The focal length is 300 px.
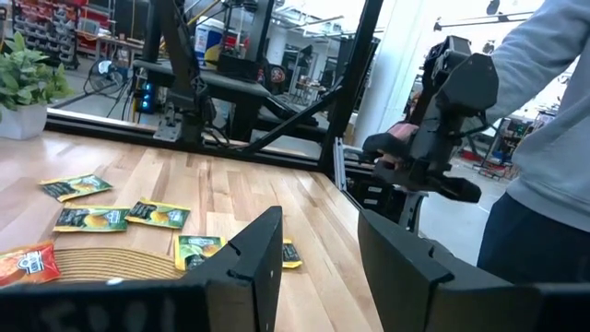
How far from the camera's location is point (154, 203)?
469 millimetres

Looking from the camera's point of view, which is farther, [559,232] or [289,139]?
[289,139]

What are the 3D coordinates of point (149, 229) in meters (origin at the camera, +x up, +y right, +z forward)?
(-0.083, -0.205, 0.411)

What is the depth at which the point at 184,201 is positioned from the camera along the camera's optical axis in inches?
19.87

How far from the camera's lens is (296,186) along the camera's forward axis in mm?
692

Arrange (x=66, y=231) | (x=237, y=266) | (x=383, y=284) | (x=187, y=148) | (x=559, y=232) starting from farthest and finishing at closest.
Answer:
(x=187, y=148), (x=559, y=232), (x=66, y=231), (x=383, y=284), (x=237, y=266)

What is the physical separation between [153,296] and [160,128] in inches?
30.75

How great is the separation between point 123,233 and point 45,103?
0.36 m

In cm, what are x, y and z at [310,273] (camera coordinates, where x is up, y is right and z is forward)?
(-14.5, 1.8, 41.6)

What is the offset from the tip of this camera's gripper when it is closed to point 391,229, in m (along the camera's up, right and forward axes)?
(0.002, 0.017, -0.022)

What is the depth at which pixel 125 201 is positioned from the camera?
45.8 centimetres

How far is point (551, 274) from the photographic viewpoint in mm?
484

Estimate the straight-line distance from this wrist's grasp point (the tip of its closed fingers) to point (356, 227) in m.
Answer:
0.49

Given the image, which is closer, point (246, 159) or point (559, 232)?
point (559, 232)

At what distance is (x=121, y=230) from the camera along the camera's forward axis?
38.9cm

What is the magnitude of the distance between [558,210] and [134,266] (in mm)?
619

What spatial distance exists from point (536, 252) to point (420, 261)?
1.917ft

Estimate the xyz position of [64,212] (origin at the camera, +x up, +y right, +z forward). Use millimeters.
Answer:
(-57, -308, 390)

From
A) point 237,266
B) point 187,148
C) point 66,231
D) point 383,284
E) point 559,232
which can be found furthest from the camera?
point 187,148

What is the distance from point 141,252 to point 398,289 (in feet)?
1.20

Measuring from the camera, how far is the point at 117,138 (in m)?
0.66

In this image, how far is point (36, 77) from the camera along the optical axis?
52.4 cm

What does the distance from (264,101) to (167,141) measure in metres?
0.48

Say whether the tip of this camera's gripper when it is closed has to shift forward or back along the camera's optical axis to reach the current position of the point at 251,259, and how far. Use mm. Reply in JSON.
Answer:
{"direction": "back", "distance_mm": 43}

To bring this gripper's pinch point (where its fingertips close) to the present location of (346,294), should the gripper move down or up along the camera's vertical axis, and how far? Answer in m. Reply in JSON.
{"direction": "down", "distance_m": 0.147}

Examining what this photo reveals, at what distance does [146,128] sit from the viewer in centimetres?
72.7
